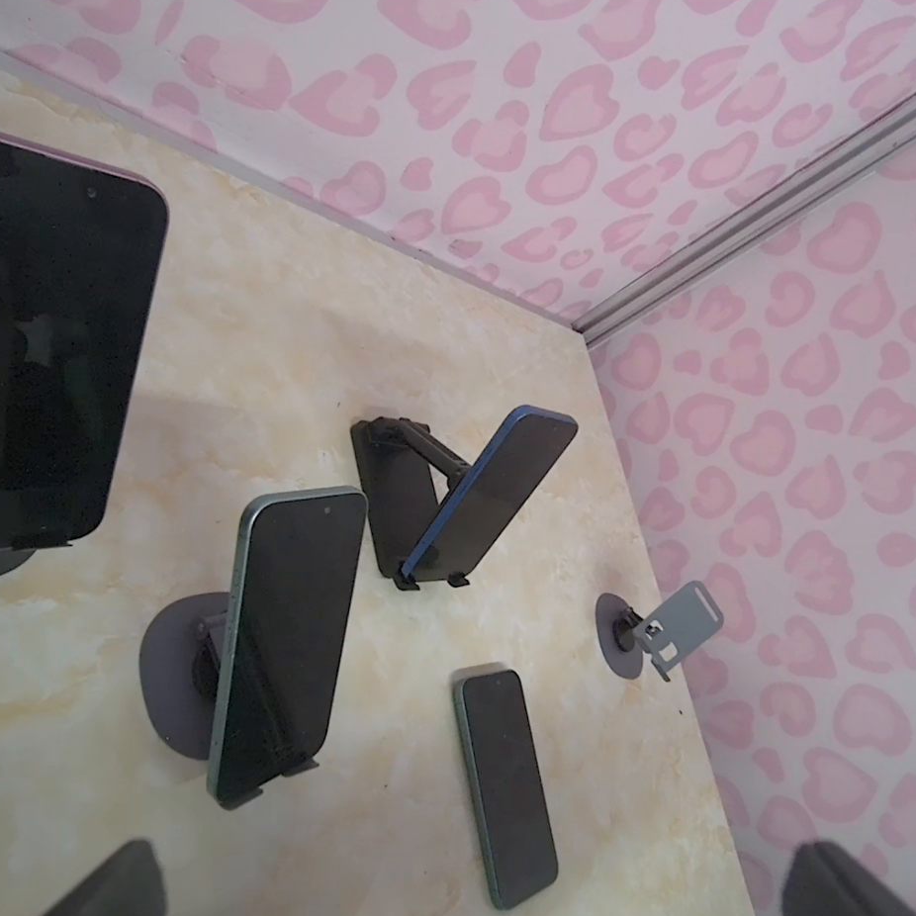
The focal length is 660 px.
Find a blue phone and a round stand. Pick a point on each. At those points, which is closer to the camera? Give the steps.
Blue phone: pixel (534, 436), depth: about 42.2 cm
Round stand: pixel (178, 680), depth: about 34.6 cm
Depths: 34.6 < 42.2
Answer: round stand
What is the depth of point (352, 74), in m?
0.49
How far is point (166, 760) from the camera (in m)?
0.33
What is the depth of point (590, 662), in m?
0.63
